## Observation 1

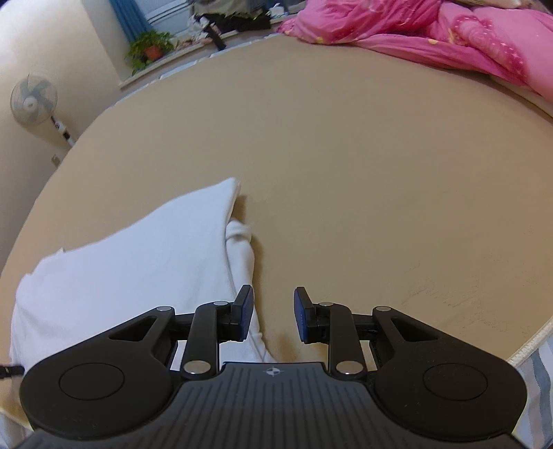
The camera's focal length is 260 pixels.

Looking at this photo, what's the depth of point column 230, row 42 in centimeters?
149.5 centimeters.
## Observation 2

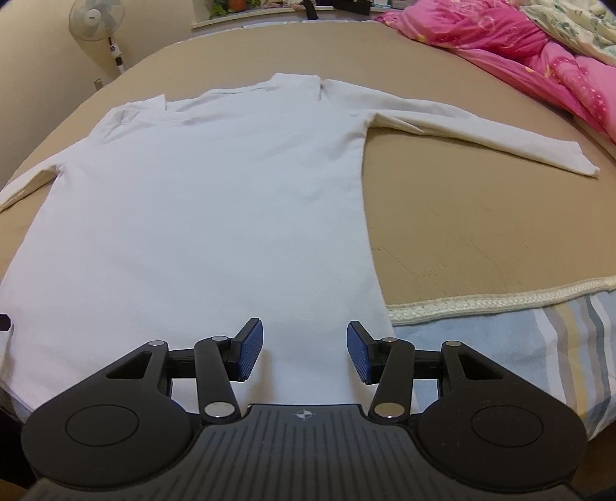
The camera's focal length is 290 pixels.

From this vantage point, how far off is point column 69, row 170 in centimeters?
33.4 centimeters.
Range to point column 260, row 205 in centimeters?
26.4 centimeters.
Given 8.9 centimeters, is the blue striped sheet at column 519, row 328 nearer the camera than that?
No.
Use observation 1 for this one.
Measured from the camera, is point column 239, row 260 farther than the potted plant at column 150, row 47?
No.
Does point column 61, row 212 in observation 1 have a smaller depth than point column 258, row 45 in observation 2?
Yes.
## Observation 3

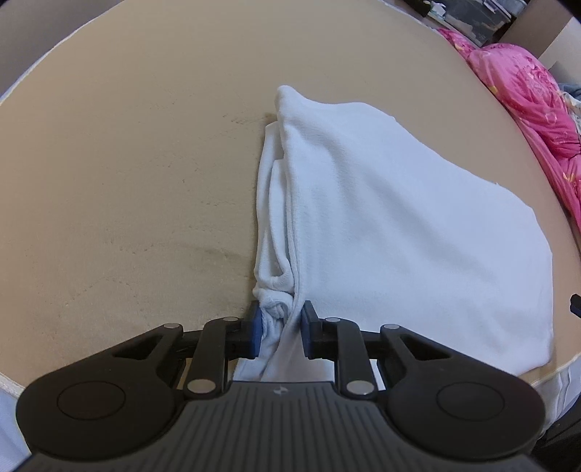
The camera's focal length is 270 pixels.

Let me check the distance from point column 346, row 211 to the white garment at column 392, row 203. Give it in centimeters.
4.5 centimeters.
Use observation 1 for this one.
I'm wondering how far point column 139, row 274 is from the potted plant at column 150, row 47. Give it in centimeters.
231.2 centimeters.
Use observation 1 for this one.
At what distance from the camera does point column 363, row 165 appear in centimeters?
30.8 centimeters.
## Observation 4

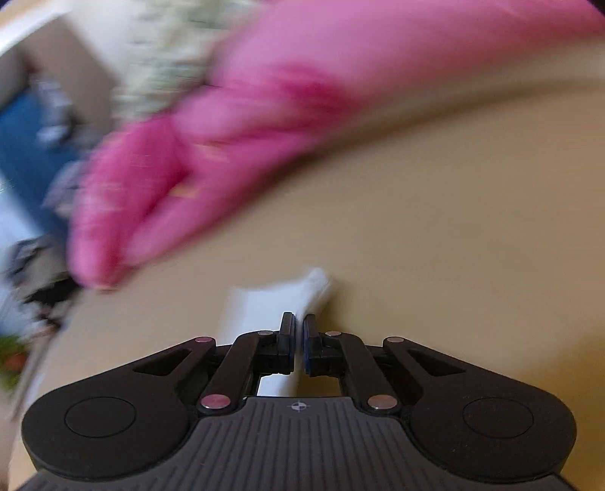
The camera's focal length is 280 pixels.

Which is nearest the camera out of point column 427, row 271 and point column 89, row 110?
Point column 427, row 271.
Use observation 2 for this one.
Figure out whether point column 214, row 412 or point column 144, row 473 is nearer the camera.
Point column 144, row 473.
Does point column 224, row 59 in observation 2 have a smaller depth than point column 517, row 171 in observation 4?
No.
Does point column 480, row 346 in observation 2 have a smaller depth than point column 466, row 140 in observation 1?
Yes.
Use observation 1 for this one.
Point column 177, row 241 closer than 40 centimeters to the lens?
Yes.
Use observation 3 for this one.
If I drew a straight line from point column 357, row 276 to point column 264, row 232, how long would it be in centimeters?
6.8 centimeters.
